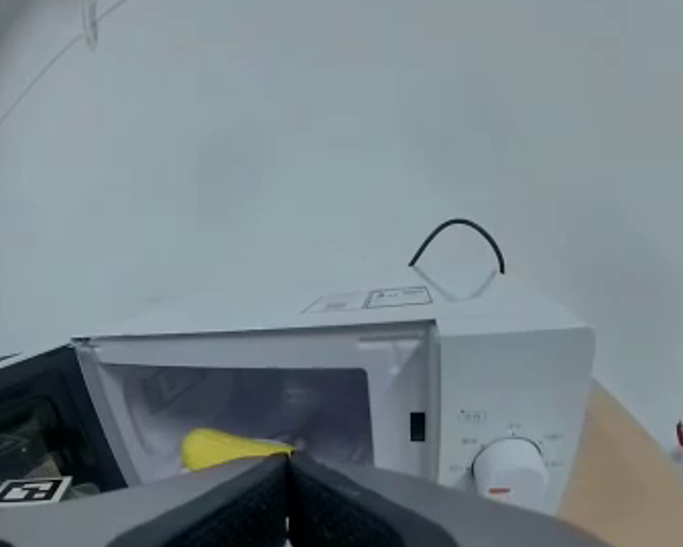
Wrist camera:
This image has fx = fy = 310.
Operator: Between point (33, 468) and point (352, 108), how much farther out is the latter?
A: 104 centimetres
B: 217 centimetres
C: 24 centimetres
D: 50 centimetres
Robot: D: 50 centimetres
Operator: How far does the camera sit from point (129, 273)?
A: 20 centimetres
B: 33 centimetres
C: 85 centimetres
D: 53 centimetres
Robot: C: 85 centimetres
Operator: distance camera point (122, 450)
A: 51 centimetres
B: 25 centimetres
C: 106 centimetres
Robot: B: 25 centimetres
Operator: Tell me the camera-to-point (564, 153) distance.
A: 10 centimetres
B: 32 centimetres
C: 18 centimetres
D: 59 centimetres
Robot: D: 59 centimetres
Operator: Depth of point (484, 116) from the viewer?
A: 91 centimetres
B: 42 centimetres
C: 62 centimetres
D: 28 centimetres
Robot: C: 62 centimetres
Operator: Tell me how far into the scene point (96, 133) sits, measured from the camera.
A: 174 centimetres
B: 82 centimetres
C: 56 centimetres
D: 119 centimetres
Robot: B: 82 centimetres
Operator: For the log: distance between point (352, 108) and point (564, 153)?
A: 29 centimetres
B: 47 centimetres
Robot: B: 47 centimetres
